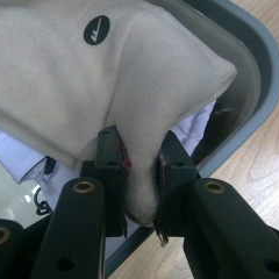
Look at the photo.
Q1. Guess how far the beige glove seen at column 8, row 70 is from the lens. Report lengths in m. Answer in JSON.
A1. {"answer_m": 0.11}

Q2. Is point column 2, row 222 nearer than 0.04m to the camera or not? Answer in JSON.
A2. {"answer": false}

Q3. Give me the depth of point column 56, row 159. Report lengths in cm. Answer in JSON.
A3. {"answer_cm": 11}

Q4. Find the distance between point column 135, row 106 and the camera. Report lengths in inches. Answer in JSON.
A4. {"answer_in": 4}

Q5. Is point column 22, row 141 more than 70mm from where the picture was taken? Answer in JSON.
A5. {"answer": true}

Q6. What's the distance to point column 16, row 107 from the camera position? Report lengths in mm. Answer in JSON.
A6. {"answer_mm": 106}

